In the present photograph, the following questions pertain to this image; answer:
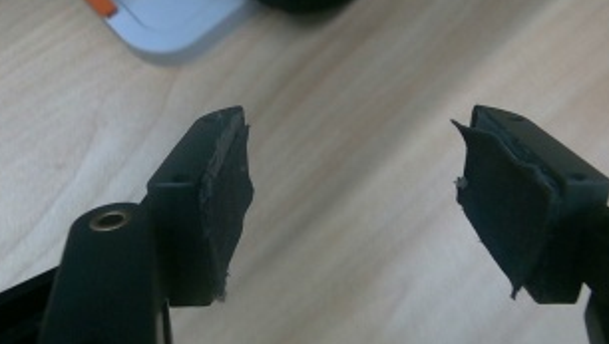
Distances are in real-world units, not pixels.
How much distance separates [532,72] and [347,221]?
10.5 centimetres

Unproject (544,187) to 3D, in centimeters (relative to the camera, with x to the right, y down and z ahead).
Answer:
(4.3, 0.3, 7.5)

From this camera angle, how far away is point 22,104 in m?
0.18

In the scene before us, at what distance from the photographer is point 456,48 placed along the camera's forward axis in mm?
184

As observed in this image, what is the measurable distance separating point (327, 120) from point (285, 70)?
28 mm

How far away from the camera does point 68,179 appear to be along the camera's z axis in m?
0.17

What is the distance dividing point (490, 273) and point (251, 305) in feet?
0.30

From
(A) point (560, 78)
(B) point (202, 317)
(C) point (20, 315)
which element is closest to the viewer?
(C) point (20, 315)

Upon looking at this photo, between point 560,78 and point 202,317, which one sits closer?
point 202,317

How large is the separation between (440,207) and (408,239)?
1.8 cm

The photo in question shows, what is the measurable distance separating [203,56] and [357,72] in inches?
2.57

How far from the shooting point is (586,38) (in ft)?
0.61

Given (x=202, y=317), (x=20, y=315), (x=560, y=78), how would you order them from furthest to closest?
(x=560, y=78) > (x=202, y=317) > (x=20, y=315)

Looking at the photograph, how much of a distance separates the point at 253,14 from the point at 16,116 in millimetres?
104

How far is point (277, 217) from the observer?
168 millimetres

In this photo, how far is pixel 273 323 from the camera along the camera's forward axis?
161mm

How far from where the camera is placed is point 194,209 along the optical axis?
0.08 m

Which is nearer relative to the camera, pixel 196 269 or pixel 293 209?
pixel 196 269

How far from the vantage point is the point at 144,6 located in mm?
178

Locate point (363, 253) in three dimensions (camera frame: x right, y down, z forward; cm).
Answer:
(2.3, 3.1, 16.6)

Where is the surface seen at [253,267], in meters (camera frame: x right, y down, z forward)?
(-0.019, 0.036, 0.165)

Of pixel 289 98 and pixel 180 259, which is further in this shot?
pixel 289 98

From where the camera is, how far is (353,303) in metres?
0.16
